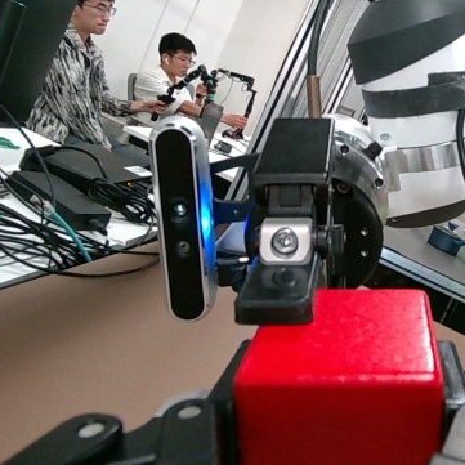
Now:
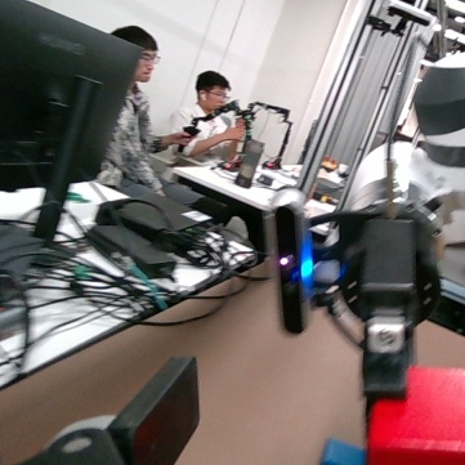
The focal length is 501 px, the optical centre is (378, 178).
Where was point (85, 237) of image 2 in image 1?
[4, 181]
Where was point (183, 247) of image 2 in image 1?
[119, 201]
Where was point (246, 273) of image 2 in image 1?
hidden
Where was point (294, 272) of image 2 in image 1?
moved
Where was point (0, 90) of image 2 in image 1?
out of view
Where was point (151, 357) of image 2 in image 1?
[63, 308]
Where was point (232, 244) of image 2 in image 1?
hidden
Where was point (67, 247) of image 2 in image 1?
out of view
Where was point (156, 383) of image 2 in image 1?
on the gripper
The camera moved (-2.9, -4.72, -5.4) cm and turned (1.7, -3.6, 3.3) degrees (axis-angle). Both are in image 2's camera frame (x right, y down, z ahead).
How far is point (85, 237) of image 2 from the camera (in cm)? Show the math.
Match in image 1: (4, 181)
Lens distortion: too large to triangulate
Depth by eye ≈ 99.3 cm
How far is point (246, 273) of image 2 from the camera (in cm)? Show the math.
Match in image 1: hidden, so can't triangulate
Depth by eye ≈ 117.6 cm
